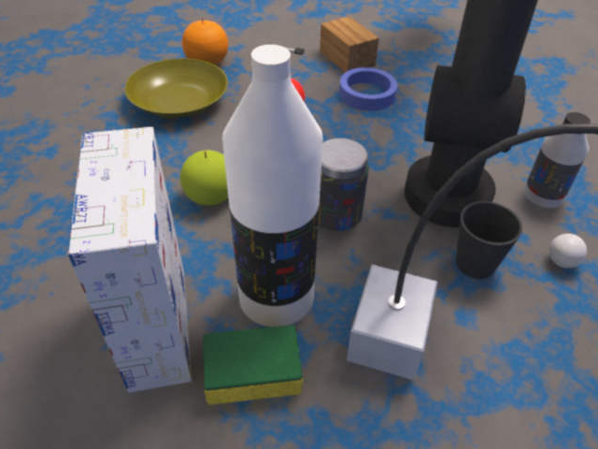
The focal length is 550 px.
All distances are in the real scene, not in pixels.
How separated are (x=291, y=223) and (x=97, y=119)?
0.52 meters

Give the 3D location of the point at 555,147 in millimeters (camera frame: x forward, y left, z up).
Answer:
(704, -334, 100)

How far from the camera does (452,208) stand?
70.9cm

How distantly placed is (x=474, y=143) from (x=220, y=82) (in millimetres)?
462

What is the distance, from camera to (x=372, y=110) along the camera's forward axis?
92.0 cm

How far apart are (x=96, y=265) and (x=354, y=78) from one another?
2.180 ft

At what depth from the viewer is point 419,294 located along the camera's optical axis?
22.82 inches

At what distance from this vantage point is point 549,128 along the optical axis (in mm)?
390

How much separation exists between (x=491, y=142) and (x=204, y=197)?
0.36m

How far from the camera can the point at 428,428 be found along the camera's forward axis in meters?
0.54

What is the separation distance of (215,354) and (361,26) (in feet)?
2.30

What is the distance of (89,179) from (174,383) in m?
0.23

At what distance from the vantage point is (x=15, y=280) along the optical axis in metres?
0.66

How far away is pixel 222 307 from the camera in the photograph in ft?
2.09

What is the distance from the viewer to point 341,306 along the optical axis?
0.64 m

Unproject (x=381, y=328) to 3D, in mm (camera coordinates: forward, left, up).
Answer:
(549, -83, -105)

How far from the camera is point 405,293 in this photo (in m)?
0.58

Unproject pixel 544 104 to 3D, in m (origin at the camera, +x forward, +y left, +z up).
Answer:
(0.944, -0.428, 0.209)
